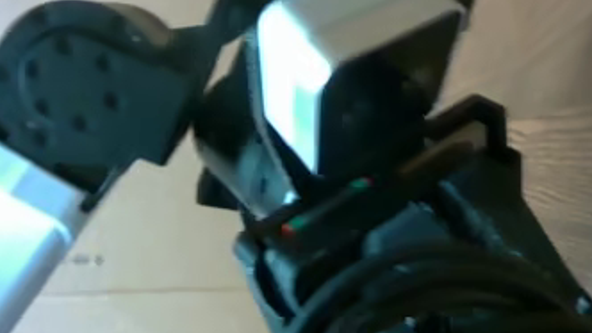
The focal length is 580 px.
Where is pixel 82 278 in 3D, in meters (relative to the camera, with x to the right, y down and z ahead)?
(-0.315, 0.170, 0.929)

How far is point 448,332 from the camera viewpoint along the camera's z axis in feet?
0.429

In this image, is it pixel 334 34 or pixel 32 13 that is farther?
pixel 32 13

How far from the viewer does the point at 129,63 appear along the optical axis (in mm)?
217

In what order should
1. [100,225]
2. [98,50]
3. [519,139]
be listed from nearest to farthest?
[98,50] < [519,139] < [100,225]

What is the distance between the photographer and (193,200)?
36.64 inches

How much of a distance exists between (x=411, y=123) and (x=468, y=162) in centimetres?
2.5

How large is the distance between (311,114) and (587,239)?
26.2 cm

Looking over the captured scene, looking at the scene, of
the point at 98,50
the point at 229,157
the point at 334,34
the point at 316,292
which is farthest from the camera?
the point at 229,157

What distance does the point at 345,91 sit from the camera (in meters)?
0.124

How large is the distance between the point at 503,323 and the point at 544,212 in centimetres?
27.9

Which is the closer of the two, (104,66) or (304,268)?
(304,268)

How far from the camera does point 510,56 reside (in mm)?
438

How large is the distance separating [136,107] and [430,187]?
0.114 meters

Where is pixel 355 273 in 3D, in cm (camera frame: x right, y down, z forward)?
(1.5, 2.6, 14.0)

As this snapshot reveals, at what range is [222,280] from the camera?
3.056 ft

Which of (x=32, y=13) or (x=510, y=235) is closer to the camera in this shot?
(x=510, y=235)

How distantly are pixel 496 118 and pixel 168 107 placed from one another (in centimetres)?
11.7

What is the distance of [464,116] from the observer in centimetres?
19.1

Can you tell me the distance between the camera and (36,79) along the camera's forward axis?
0.718 ft

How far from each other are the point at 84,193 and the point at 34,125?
30 mm

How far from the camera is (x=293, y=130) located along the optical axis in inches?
5.58

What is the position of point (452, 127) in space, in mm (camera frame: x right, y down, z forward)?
(53, -13, 189)
